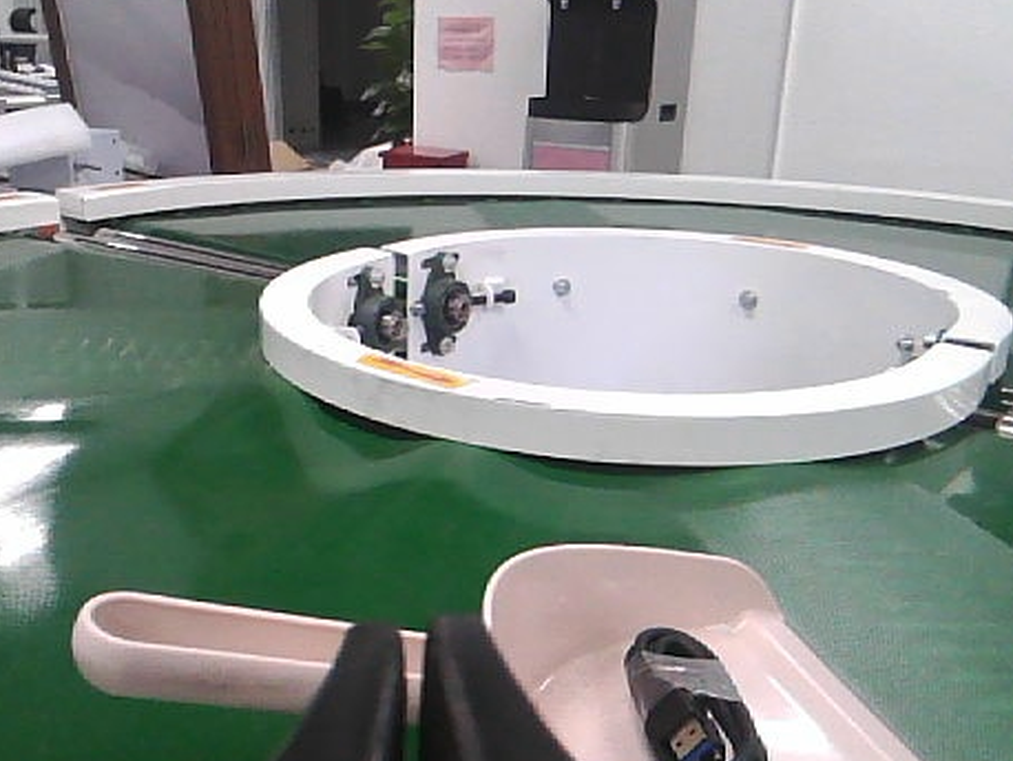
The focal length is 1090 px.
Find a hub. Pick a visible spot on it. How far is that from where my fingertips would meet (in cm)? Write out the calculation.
Where the fingertips would meet: pixel (414, 691), depth ≈ 12.0 cm
Hub: pixel (644, 346), depth ≈ 116.2 cm
Ahead = object depth − fingertip depth = 116.2 − 12.0 = 104.2 cm
Right of the fingertips ≈ 24.6 cm
Down from the fingertips ≈ -10.6 cm
Straight-line distance = √(ahead² + right² + down²) = √(104.2² + 24.6² + (-10.6)²) = 107.6 cm
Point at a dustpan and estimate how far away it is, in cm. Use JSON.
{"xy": [622, 622], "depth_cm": 44.8}
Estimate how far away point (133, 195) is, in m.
1.40
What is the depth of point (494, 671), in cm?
10.1
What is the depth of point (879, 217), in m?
1.54
